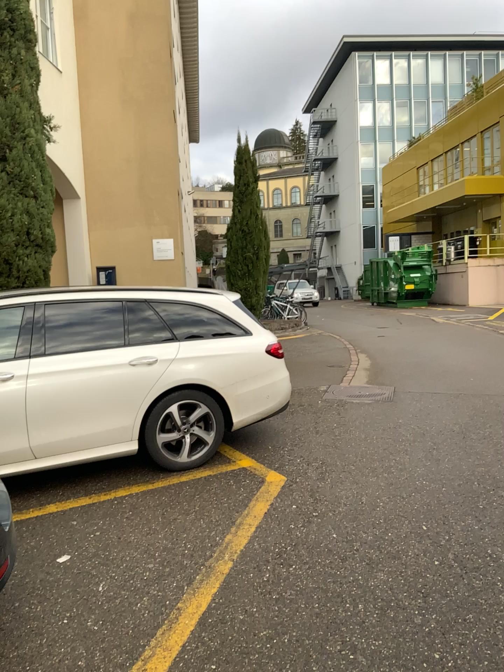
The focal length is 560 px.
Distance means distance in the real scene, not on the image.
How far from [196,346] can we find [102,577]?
7.03ft

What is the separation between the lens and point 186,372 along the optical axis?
4.42 meters

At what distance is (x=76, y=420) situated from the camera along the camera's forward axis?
4078mm

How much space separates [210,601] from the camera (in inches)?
106

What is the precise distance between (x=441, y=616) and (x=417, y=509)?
1133 mm

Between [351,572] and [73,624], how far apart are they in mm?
1373

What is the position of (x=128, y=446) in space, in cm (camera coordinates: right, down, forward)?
(-93, 89, 426)

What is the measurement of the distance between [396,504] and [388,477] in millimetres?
442

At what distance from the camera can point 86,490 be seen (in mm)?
4086

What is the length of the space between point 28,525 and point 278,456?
1971mm

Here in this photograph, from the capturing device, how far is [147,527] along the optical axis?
3.48 m

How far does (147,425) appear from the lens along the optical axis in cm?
439

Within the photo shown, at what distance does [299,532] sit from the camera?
3.35m

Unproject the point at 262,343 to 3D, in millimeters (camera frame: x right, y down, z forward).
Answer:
(102, 134, 4926)

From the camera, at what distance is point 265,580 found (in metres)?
2.85

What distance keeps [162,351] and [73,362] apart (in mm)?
720

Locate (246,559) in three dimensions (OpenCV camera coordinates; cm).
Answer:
(-2, 126, 306)

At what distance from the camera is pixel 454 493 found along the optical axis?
3863 millimetres
